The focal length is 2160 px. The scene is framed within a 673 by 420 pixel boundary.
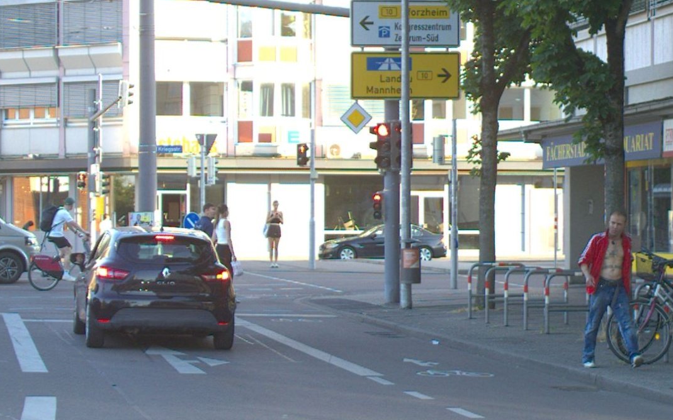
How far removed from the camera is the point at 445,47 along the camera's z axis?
125 feet

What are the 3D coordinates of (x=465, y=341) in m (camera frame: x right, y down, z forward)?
(1.64, 1.66, 27.49)

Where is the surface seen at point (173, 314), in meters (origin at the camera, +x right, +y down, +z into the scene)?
(-1.87, 1.19, 24.86)

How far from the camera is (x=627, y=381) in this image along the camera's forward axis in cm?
2042

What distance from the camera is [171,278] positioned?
81.7ft

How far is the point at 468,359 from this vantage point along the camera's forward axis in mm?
24225

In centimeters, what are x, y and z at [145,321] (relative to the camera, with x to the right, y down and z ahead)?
(-219, 128, 2482)

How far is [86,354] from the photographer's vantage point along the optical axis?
23.5 meters

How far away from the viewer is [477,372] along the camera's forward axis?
73.6ft

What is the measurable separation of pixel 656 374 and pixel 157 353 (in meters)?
5.82

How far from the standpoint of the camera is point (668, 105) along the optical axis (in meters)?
32.5

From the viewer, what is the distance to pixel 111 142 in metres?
77.3

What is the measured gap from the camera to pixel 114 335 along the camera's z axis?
25073 mm

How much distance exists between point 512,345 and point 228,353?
3.66 meters

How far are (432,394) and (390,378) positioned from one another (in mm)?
1997
